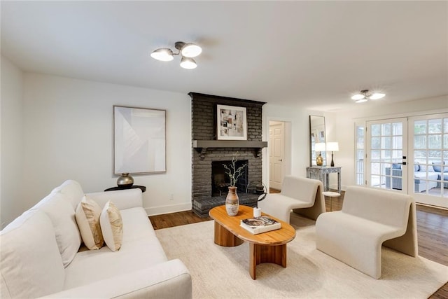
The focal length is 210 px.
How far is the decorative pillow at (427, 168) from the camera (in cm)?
436.3
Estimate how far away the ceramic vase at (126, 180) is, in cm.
307.6
